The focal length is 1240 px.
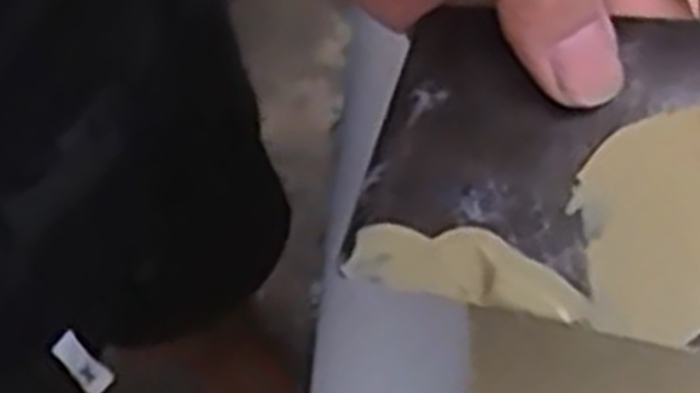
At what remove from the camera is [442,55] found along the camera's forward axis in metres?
0.306

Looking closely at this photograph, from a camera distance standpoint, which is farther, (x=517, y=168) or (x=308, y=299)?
(x=308, y=299)

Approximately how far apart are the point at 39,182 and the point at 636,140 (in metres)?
0.175

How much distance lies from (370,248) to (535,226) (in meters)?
0.041

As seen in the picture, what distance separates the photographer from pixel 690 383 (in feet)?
1.125

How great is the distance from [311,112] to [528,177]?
110.3cm

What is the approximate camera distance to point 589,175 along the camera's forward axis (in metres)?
0.271

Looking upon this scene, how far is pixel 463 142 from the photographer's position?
0.293m

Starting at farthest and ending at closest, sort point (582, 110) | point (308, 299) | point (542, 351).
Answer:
point (308, 299) > point (542, 351) > point (582, 110)

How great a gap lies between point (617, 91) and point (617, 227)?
3.2 centimetres

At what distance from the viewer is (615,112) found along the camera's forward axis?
27.4 centimetres

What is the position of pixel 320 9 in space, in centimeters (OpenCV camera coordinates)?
(-3.3, -21.0, 138.8)

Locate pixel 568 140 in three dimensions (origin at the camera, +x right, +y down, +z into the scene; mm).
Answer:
(49, -13, 278)

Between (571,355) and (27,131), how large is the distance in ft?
0.542

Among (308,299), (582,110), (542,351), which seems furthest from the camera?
(308,299)

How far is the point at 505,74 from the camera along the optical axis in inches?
11.59

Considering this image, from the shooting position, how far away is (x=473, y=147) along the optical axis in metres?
0.291

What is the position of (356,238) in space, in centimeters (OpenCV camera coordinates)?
(0.2, 1.0, 29.9)

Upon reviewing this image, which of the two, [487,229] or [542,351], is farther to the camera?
[542,351]

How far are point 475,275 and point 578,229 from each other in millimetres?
25

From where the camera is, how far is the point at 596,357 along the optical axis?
0.357 metres

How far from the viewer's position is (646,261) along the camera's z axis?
259mm
